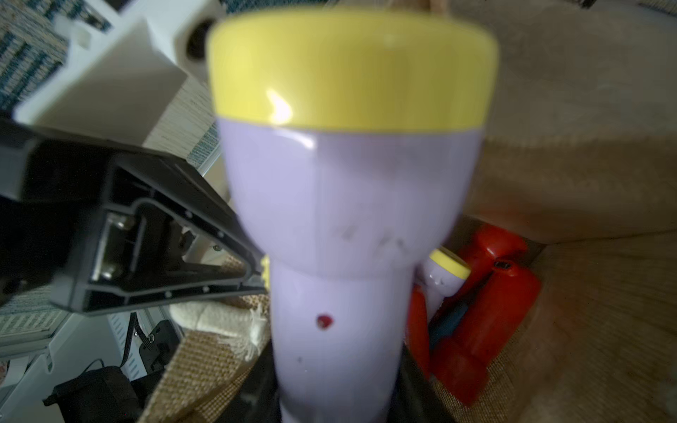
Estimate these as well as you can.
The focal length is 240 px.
Need the camera-distance difference: the spot at [60, 325] minus the spot at [516, 342]. Give it in millimeters. -> 302
How far back from the lens is the spot at [111, 76] in millimeters? -> 99
Could you estimate how far the spot at [204, 198] is from the camera in millimeters? -> 118
Say the depth of the spot at [200, 274]. Give it in millimeters. -> 119
Depth of the spot at [139, 20] from the viewer in millimeters? -> 95
At what distance from the camera does the spot at [68, 308] appear in millimeters? -> 100
